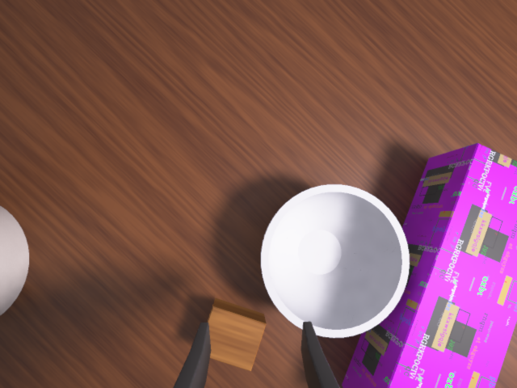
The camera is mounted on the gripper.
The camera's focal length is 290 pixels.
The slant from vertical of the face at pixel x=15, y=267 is 6°.
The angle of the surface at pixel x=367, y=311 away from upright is 10°.
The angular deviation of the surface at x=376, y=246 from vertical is 34°.
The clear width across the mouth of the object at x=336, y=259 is 87 millimeters.
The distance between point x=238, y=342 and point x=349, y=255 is 102 millimeters.
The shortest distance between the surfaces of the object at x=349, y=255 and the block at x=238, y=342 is 18 millimeters.
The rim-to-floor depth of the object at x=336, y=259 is 39 millimeters.
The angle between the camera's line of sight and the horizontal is 84°.
